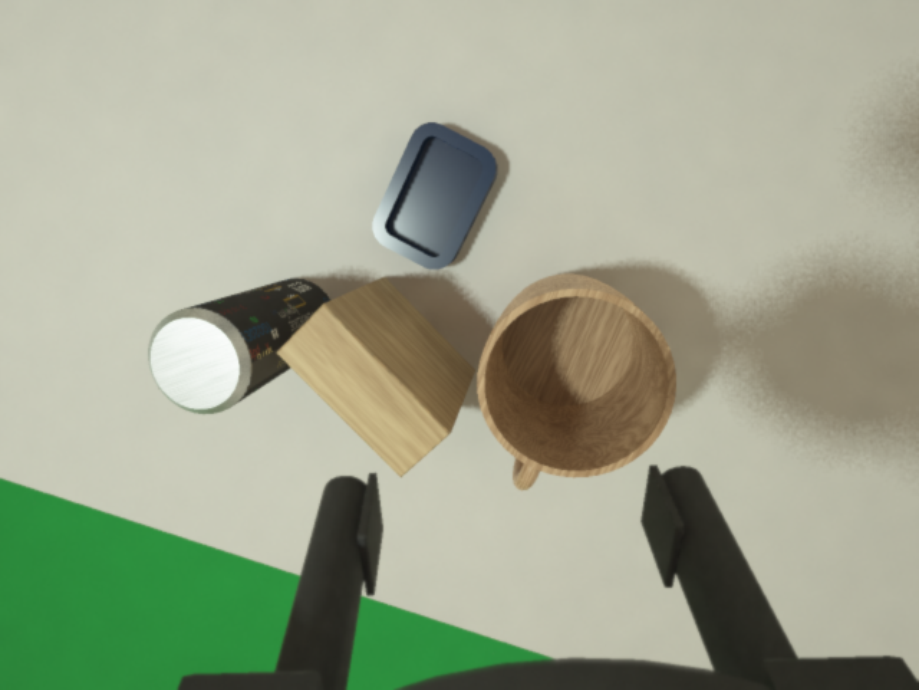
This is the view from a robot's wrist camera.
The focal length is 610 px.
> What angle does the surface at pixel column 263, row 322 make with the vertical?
0°
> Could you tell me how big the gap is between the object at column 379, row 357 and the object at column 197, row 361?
0.009 m
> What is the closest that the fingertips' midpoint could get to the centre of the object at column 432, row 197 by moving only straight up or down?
0.092 m
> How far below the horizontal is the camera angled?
75°
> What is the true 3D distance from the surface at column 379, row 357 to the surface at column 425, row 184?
0.138 m
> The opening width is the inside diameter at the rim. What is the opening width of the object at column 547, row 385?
0.090 m
